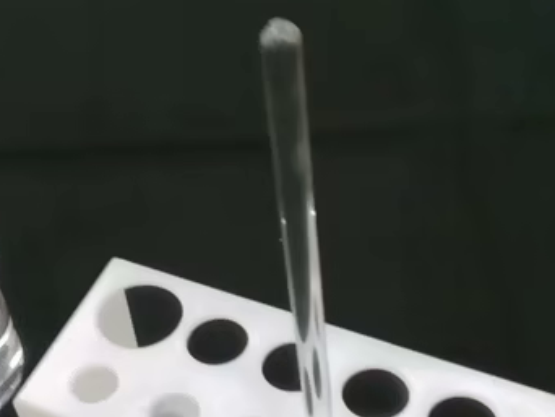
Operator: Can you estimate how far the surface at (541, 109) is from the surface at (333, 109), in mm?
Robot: Roughly 109 millimeters in a straight line.
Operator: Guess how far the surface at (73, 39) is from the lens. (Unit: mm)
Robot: Roughly 614 millimeters.
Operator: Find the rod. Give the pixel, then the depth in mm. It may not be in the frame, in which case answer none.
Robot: (301, 245), 229 millimeters
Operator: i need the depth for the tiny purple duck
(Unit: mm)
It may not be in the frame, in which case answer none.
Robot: none
